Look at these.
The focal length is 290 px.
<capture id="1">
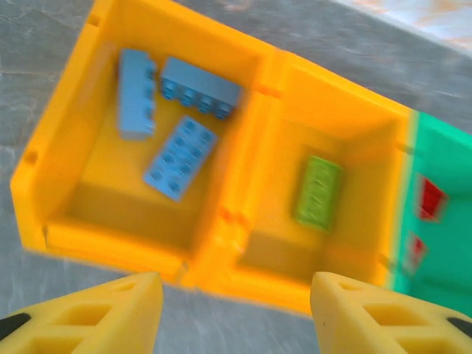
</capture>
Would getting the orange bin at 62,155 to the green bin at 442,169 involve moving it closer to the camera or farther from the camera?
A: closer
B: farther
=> B
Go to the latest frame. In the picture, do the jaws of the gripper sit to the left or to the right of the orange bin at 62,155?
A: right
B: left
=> A
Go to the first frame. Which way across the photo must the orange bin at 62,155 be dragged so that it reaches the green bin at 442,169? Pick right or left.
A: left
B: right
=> B
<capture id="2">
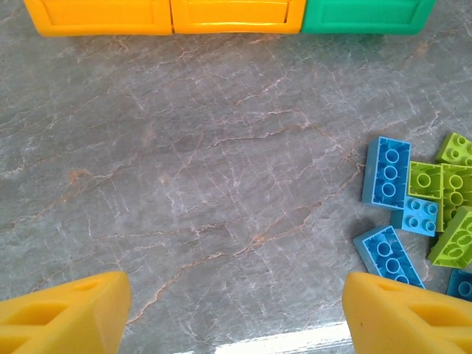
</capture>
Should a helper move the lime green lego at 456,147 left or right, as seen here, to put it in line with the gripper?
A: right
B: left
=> B
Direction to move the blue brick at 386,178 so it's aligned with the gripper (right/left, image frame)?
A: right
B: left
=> B
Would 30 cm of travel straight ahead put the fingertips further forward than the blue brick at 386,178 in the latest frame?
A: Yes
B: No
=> A
